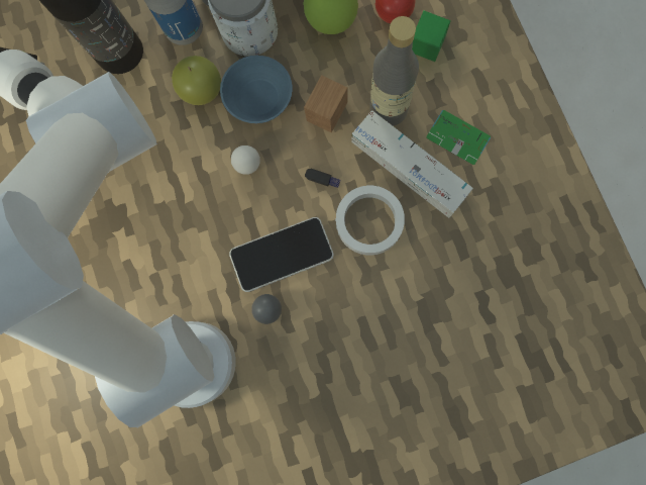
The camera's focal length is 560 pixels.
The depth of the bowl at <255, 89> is 88.3 cm.
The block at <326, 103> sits 82.1 cm from the camera.
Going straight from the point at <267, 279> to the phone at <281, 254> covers 4.2 cm.
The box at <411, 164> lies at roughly 81.7 cm from the camera.
